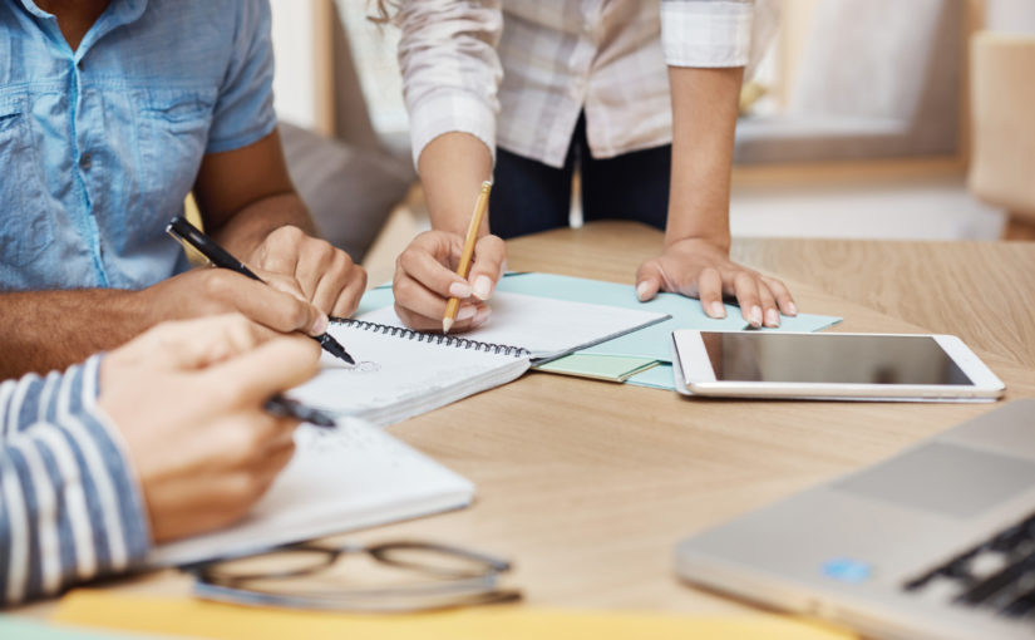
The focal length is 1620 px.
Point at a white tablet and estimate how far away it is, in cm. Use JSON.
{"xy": [831, 365], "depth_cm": 93.0}
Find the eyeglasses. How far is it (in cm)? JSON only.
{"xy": [364, 589], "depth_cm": 70.0}
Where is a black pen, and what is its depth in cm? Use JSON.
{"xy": [241, 269], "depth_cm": 99.8}
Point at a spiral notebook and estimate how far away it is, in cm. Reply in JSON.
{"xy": [453, 360], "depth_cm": 94.9}
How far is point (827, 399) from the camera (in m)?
0.900
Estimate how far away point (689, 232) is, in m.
1.236
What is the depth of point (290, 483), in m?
0.766
